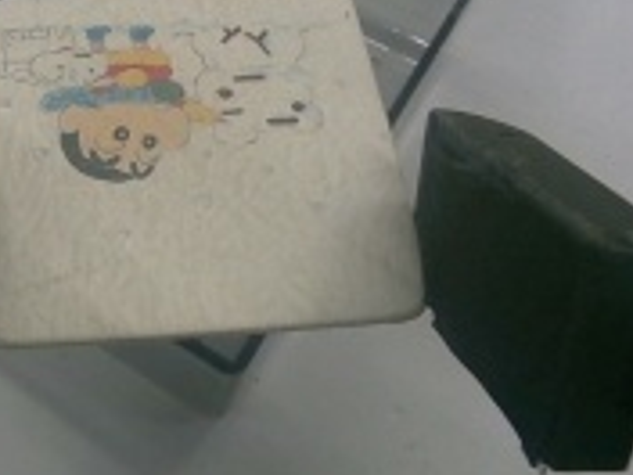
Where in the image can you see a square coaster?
(196, 167)

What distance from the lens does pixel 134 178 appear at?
9.0 cm

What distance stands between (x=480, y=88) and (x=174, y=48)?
0.427 ft

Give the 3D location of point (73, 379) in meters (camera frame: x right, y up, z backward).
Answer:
(-0.050, -0.030, -0.158)

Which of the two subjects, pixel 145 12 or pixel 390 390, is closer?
pixel 145 12

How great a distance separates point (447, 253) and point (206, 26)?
0.042 metres

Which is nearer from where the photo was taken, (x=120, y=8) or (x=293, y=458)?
(x=120, y=8)

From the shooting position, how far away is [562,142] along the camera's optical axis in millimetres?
211

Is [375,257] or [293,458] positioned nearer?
[375,257]

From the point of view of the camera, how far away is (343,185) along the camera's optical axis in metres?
0.096

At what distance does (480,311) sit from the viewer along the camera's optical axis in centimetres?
9.1

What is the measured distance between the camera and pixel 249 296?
0.290 ft

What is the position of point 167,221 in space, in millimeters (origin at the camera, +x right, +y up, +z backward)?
(-17, 2, -89)

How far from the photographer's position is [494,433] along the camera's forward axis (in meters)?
0.173

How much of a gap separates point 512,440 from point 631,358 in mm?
98

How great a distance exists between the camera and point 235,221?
0.299 feet

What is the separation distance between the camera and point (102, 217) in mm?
88

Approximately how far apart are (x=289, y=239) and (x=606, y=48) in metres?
0.166
